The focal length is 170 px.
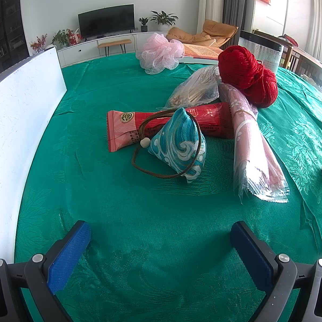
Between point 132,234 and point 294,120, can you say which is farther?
point 294,120

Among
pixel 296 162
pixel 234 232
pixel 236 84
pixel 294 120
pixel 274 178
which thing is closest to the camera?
pixel 234 232

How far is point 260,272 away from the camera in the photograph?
0.058 m

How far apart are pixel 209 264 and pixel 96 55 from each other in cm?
281.6

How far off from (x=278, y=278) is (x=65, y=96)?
349mm

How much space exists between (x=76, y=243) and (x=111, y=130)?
0.108 metres

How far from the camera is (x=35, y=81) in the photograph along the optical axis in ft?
0.474

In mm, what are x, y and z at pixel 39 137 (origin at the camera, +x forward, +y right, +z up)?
(169, -156, 34)

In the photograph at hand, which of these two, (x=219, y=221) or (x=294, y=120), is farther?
(x=294, y=120)

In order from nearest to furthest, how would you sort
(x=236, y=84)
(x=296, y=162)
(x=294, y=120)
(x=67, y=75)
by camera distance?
(x=296, y=162) → (x=236, y=84) → (x=294, y=120) → (x=67, y=75)

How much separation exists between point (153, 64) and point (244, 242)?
12.27 inches

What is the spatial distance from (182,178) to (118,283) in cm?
9.4

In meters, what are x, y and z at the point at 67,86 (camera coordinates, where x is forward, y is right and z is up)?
(0.281, -0.194, 0.161)

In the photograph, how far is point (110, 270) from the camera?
87 mm

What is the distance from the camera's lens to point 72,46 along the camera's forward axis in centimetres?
182.2

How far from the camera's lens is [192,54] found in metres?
0.348

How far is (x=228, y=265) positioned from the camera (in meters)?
0.089

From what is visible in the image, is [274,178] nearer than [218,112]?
Yes

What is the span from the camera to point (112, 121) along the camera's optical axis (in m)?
0.157

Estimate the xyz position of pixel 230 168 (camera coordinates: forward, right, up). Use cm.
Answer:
(14.4, 6.4, -0.6)

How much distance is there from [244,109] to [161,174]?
0.109m

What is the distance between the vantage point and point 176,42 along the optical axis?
280 millimetres

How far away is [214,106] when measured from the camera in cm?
16.7
